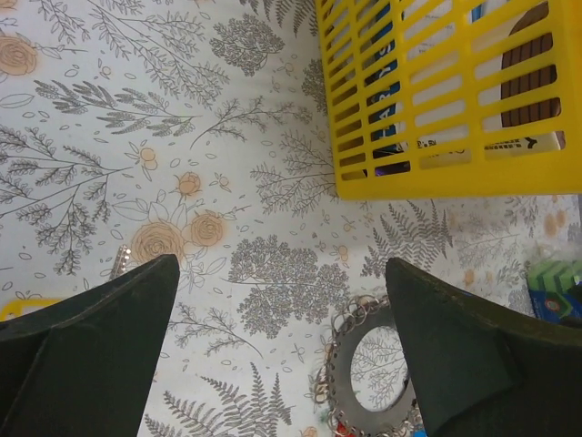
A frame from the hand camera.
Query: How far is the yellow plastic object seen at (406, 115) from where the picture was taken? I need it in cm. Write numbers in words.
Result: Twenty-five centimetres
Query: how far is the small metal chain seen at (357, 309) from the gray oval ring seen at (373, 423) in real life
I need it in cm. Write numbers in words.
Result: Twelve centimetres
